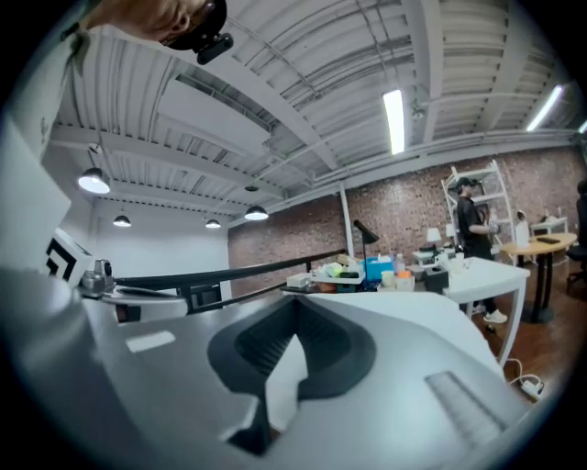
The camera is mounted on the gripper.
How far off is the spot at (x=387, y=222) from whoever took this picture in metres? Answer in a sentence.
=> The spot at (x=387, y=222) lies at roughly 2.53 m from the camera.
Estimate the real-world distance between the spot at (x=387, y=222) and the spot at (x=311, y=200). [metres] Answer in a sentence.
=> The straight-line distance between the spot at (x=387, y=222) and the spot at (x=311, y=200) is 1.99 m.
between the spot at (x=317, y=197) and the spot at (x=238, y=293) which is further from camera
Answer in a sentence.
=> Of the pair the spot at (x=317, y=197) and the spot at (x=238, y=293), the one farther out is the spot at (x=238, y=293).
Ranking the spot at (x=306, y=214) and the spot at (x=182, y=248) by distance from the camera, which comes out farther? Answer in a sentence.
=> Comparing how far the spot at (x=306, y=214) and the spot at (x=182, y=248) are from the camera, the farther is the spot at (x=182, y=248).
